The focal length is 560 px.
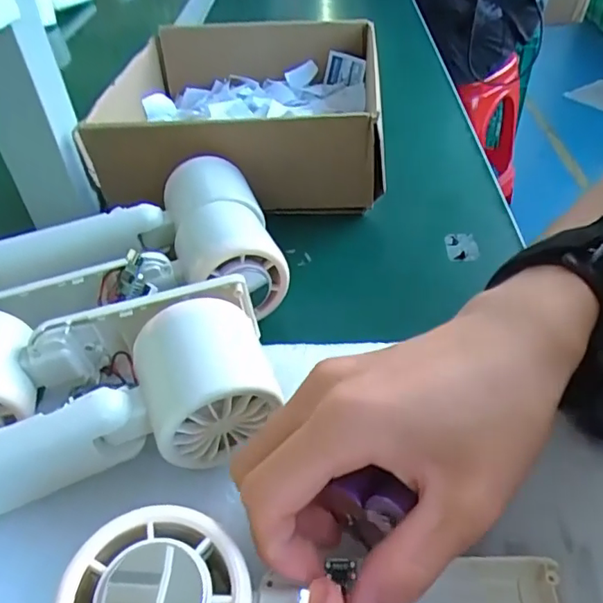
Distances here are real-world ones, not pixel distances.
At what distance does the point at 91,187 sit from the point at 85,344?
17.3 centimetres

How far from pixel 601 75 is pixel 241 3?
215.0 cm

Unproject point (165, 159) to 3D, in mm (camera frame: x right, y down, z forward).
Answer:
(-92, -95, 374)

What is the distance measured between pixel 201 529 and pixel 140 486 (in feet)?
0.24

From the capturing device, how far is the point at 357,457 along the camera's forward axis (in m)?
0.17

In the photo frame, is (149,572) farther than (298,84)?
No

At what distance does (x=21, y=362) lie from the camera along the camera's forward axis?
0.860ft

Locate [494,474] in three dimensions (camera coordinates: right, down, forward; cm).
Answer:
(6.1, 5.5, 17.5)

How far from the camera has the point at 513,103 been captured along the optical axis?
1.58 metres

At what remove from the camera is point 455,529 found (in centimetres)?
17.2

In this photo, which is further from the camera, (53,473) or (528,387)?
(53,473)

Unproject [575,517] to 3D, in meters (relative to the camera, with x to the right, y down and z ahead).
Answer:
(0.110, 0.086, 0.223)

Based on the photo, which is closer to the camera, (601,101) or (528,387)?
(528,387)

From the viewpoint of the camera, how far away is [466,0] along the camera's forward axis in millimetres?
1172

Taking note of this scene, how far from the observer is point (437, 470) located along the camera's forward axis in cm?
17.5

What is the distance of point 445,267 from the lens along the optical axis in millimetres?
359

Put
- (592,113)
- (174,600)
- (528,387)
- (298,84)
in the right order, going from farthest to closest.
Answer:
(592,113)
(298,84)
(528,387)
(174,600)

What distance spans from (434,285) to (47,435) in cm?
23.5

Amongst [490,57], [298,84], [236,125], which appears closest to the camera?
[236,125]

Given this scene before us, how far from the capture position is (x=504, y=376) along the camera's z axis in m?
0.19

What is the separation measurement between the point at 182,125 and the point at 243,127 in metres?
0.04

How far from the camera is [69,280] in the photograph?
0.30m

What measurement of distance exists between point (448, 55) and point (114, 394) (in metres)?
1.22
